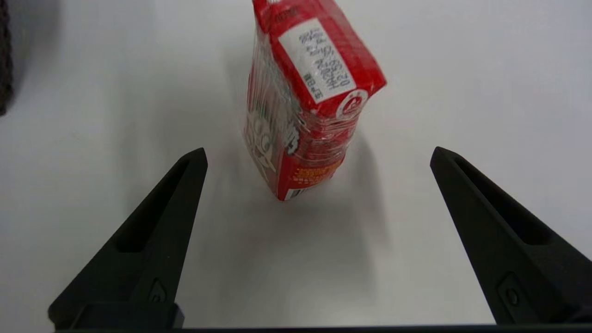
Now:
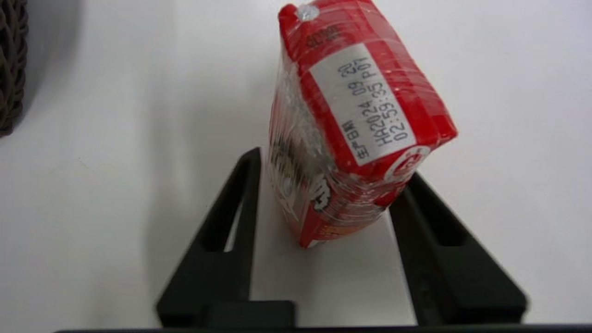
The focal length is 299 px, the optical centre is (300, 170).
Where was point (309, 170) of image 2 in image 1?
[282, 121]
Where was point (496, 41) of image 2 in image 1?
[442, 26]
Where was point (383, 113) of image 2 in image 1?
[332, 66]
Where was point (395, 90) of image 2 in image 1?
[340, 51]
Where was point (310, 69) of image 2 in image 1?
[278, 38]
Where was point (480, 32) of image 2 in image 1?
[428, 18]
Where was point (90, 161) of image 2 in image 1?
[85, 137]
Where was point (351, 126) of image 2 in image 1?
[310, 77]
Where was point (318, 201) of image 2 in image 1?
[290, 146]
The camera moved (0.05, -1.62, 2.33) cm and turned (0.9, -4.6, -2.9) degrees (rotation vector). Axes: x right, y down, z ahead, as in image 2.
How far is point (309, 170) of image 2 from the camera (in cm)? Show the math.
Match in image 1: (282, 121)
Lens distortion: small
With the camera's turn undone = (282, 121) rotated by (-0.9, 4.6, 2.9) degrees = (308, 126)
Parallax in y = 126 - 170 = -44 px
Pixels from centre = 126 - 170 = -44 px
Depth = (focal length * move down - pixels from centre * move ahead) / parallax = (299 * (-1.62) - (-44) * 2.33) / (-44) = (-484.38 - (-102.52)) / (-44) = -381.86 / (-44) = 8.7 cm
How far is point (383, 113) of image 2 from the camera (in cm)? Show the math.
Match in image 1: (332, 66)
Lens distortion: small
With the camera's turn undone = (332, 66) rotated by (-0.9, 4.6, 2.9) degrees = (361, 72)
Parallax in y = 72 - 113 = -41 px
Pixels from centre = 72 - 170 = -98 px
Depth = (focal length * move down - pixels from centre * move ahead) / parallax = (299 * (-1.62) - (-98) * 2.33) / (-41) = (-484.38 - (-228.34)) / (-41) = -256.04 / (-41) = 6.2 cm
